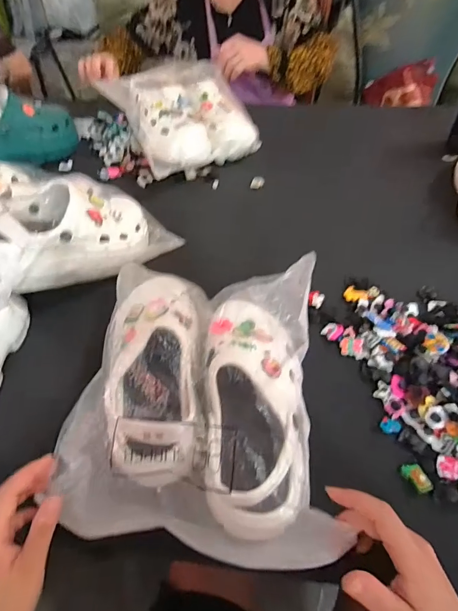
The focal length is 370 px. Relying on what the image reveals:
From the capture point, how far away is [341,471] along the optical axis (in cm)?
41.3

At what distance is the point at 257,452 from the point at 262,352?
0.378 feet

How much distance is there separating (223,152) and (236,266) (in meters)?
0.284

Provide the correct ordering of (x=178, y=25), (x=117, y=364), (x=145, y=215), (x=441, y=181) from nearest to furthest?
(x=117, y=364), (x=145, y=215), (x=441, y=181), (x=178, y=25)

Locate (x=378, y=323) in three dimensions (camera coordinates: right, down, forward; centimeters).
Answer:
(19.6, 2.4, 49.1)

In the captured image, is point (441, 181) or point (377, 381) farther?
point (441, 181)

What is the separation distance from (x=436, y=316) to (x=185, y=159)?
52.1 centimetres

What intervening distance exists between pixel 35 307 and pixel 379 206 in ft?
2.091

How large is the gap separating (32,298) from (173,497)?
1.208ft

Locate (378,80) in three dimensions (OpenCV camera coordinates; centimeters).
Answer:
(51.4, -77.6, 129.0)

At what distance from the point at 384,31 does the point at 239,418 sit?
143.4 centimetres

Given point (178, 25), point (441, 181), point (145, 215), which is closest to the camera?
point (145, 215)

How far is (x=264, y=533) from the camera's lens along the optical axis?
0.320 m

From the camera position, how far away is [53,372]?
20.79 inches

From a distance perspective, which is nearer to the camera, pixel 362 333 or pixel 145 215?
pixel 362 333

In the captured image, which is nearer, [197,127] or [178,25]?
[197,127]

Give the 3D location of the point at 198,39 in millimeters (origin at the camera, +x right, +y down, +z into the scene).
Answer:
(-88, -760, 1069)

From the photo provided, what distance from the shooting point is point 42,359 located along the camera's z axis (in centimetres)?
52.8

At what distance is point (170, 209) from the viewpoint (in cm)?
71.6

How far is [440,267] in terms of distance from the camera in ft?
2.148

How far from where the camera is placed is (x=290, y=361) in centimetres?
41.6

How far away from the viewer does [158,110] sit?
28.94 inches

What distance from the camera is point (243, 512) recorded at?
31.7 centimetres
